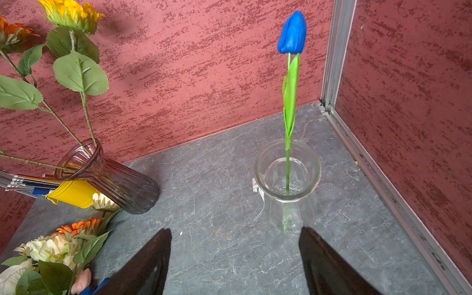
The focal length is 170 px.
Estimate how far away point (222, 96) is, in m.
0.507
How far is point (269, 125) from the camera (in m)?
0.529
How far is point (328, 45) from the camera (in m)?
0.436
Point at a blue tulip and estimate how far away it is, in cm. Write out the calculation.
Position in the image: (292, 39)
Edge pixels: (282, 30), (306, 35)
Span in pixels = sqrt((306 - 282)**2 + (35 - 30)**2) = 25 px
Real span ~ 2.8 cm
Depth = focal length * real span / span in pixels = 170 * 2.8 / 25 = 19.0 cm
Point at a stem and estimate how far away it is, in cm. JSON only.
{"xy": [82, 93], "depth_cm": 31.1}
